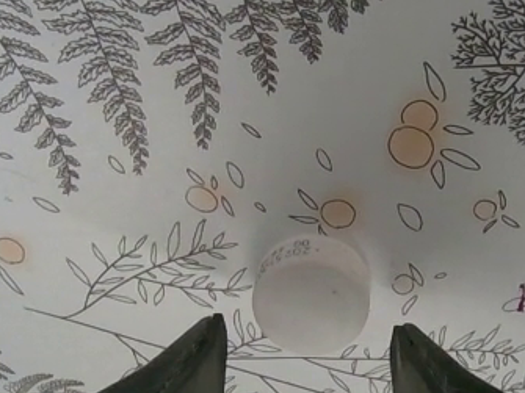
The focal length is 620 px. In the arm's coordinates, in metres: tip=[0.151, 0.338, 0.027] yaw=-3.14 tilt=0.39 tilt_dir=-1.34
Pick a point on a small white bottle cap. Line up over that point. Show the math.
Small white bottle cap: at (314, 279)
Spot straight below the gripper: (309, 326)
Offset right in the image ≈ 0.001 m
Offset up in the image ≈ 0.013 m
Image right, in the arm's axes = (cos(yaw), sin(yaw)) = (cos(-3.14), sin(-3.14)) = (-1.000, -0.002)
Image up, in the arm's axes = (-sin(yaw), cos(yaw)) = (0.002, -1.000)
Move = offset right · image right + offset up · image up = 0.001 · (-1.000, -0.002) + 0.013 · (0.002, -1.000) = (-0.001, -0.013) m
Target = tip + move = (0.151, 0.338) + (-0.001, -0.013) = (0.150, 0.325) m
Length of the move = √((-0.001)² + (-0.013)²) = 0.013 m
Lined up before the move (within 0.02 m)? 0.013 < 0.02, so yes
